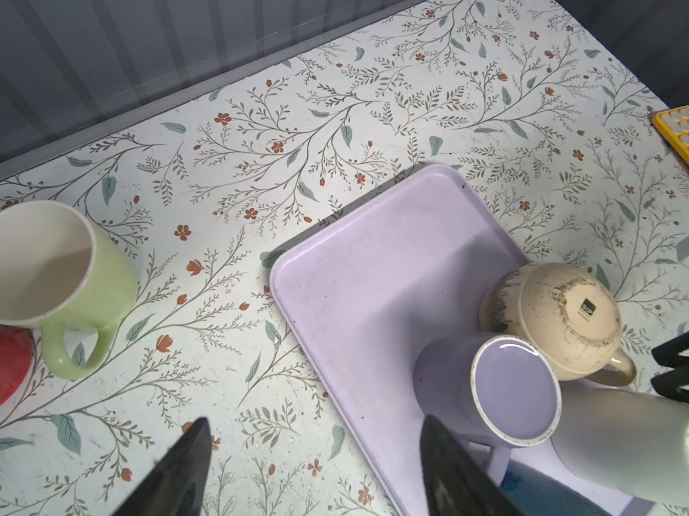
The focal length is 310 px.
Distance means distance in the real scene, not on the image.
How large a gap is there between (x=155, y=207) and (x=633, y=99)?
2.307 ft

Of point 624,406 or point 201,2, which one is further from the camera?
point 201,2

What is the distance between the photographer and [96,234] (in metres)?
0.207

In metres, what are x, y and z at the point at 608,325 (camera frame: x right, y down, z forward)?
(0.216, 0.052, 0.279)

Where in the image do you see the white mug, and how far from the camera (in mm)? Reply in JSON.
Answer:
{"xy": [639, 439], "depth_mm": 265}

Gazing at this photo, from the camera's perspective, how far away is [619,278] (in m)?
0.414

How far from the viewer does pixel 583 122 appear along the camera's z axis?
49.0cm

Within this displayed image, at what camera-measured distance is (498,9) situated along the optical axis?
53.6cm

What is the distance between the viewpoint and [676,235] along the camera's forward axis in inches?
17.83

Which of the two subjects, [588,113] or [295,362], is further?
[588,113]

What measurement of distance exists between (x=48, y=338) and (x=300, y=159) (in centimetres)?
28.5

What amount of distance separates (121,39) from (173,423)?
369mm

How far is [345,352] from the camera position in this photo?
0.314m

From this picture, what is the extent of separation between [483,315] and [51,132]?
0.525 metres

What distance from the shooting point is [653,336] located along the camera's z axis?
0.397m

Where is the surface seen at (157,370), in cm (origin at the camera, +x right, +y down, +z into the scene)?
(-17.5, 9.9, 27.5)

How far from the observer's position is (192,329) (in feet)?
0.958

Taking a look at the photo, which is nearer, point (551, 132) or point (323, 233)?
point (323, 233)
